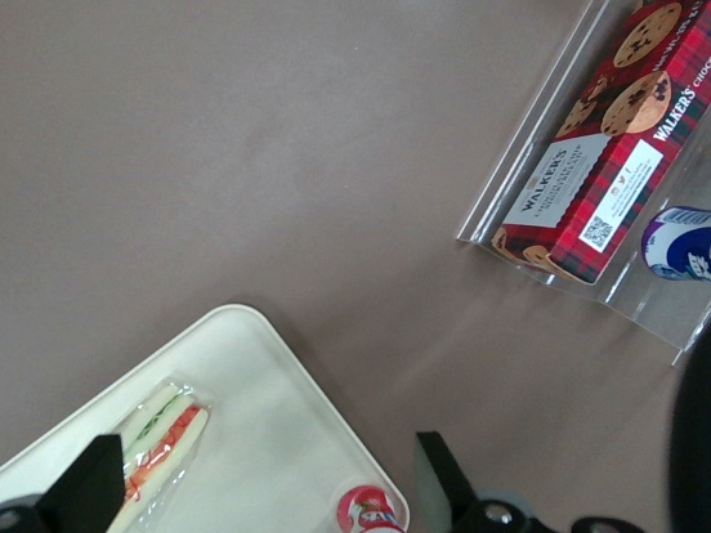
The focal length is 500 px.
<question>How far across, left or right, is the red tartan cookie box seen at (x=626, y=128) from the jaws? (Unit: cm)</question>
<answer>right: 21.0</answer>
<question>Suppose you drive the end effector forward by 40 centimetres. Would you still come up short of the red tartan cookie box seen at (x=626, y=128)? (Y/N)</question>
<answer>N</answer>
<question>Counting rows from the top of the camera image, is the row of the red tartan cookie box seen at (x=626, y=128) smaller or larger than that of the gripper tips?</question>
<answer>smaller</answer>
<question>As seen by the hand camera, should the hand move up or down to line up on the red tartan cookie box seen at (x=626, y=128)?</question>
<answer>up</answer>
